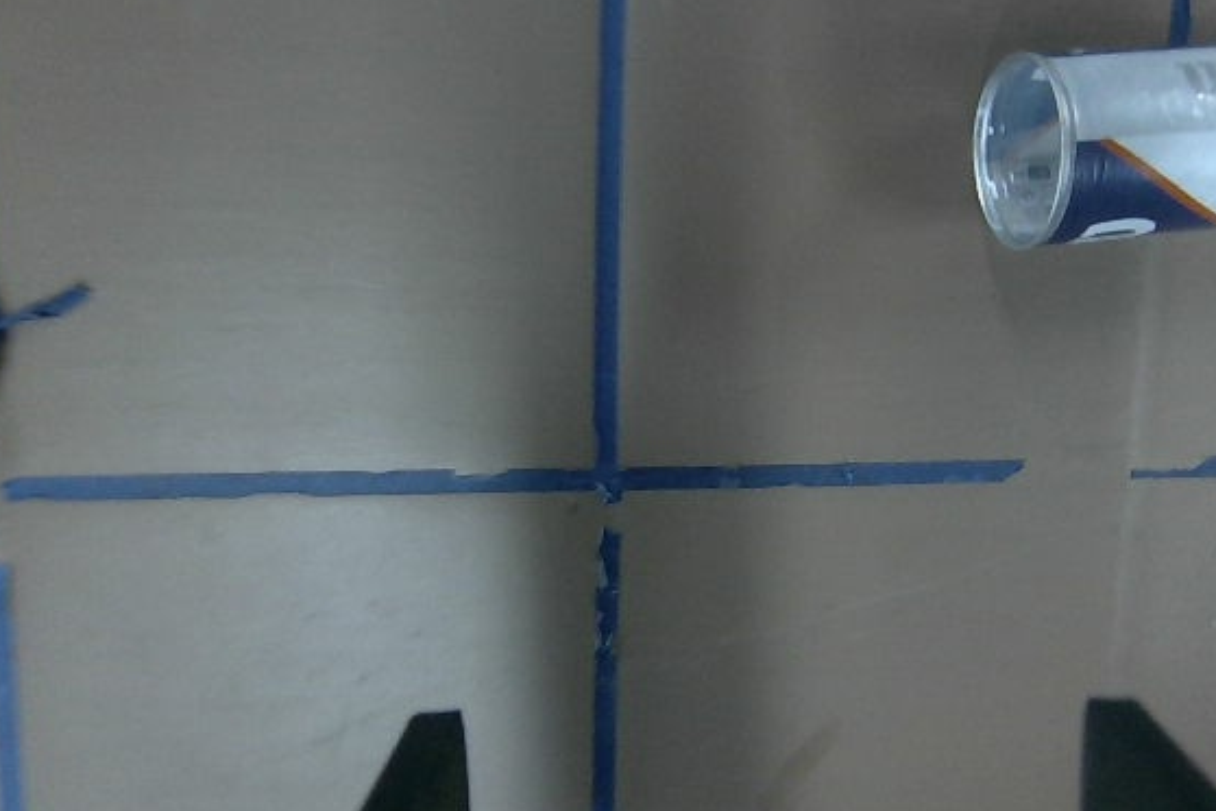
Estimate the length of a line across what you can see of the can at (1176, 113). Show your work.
Real span ≈ 6.3 cm
Opposite edges: (1173, 51), (1183, 227)
Apparent span = √((1183 - 1173)² + (227 - 51)²) = 176 px
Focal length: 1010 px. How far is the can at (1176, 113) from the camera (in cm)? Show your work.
Distance = focal length × real span / apparent span = 1010 × 6.3 / 176 = 36.2 cm
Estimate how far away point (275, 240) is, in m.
0.373
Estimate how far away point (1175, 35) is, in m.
0.419
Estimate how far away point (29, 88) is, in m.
0.351
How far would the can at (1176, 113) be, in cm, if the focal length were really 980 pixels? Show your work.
Distance = focal length × real span / apparent span = 980 × 6.3 / 176 = 35.1 cm
